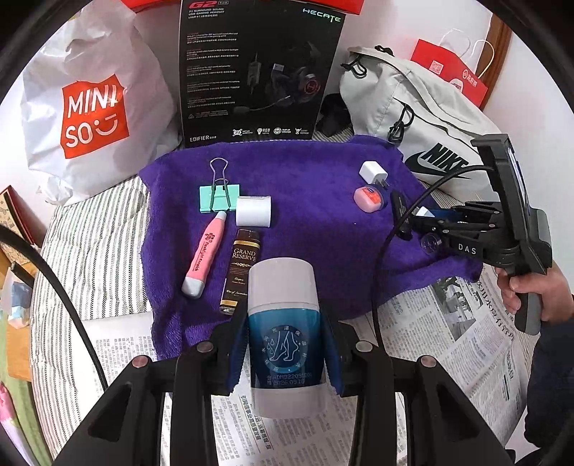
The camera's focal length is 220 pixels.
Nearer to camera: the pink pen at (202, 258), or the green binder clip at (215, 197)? pink pen
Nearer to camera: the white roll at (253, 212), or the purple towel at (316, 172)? white roll
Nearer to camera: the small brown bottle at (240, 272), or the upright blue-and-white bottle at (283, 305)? upright blue-and-white bottle
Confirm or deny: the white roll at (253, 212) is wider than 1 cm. yep
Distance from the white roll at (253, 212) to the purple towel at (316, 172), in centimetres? 13.0
